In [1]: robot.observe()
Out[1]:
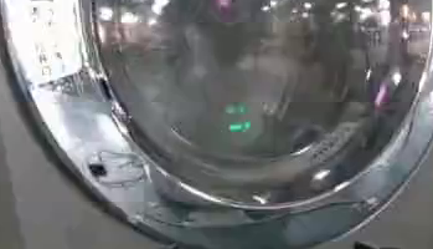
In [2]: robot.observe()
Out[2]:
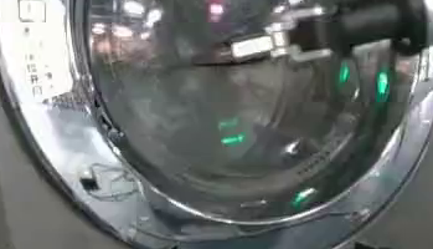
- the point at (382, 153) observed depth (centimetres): 50.4
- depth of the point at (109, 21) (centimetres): 47.2
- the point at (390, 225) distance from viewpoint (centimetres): 57.2
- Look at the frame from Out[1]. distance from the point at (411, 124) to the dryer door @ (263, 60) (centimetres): 21.0
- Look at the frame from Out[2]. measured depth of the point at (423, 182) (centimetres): 58.5
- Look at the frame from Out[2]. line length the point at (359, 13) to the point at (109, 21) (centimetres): 27.5
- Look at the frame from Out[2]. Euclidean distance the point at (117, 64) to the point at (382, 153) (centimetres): 33.9
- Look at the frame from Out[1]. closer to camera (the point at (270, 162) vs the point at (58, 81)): point at (58, 81)
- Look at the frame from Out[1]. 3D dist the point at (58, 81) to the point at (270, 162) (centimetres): 26.4
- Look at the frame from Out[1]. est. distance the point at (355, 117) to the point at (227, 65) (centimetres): 18.4
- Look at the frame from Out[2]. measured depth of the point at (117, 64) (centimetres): 47.8
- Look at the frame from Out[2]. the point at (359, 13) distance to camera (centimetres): 32.3
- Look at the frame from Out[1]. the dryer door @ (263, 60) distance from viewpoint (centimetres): 52.6
